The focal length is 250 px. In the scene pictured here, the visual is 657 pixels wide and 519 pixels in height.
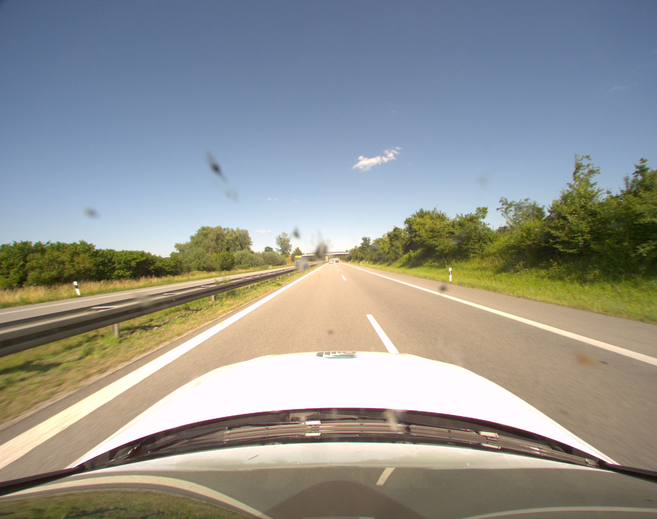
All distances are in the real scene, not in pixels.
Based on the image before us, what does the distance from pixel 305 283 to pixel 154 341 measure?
12.1 meters

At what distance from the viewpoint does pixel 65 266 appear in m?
23.1

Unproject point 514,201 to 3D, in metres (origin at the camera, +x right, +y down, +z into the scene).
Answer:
(15.64, -4.83, 21.24)

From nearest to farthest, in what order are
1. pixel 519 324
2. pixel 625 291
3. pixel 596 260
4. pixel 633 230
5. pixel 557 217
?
pixel 519 324 < pixel 625 291 < pixel 633 230 < pixel 596 260 < pixel 557 217

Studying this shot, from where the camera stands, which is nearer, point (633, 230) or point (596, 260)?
point (633, 230)

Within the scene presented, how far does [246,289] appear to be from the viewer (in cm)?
1232

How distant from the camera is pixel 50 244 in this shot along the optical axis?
79.4ft

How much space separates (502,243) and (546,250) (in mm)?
5150

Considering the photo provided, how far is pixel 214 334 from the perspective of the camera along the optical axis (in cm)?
511

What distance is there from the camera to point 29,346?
10.6ft

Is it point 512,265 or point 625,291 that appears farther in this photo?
point 512,265

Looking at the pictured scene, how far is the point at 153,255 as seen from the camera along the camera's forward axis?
112 ft

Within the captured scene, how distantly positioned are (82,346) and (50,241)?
30400 millimetres

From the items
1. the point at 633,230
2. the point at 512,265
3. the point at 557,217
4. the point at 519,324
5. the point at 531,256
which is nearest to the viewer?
the point at 519,324

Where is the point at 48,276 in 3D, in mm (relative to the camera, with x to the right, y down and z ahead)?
(-24797, 1563, 21415)

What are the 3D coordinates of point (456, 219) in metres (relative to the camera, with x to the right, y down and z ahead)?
(12.97, -3.98, 25.75)

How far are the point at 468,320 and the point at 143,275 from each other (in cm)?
4114

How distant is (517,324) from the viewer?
5.48m

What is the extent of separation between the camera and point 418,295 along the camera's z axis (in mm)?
10135

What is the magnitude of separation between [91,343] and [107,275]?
3181 centimetres

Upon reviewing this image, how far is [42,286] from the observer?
21.9 metres

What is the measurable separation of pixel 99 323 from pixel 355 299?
7.07 metres

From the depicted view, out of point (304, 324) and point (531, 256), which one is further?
point (531, 256)
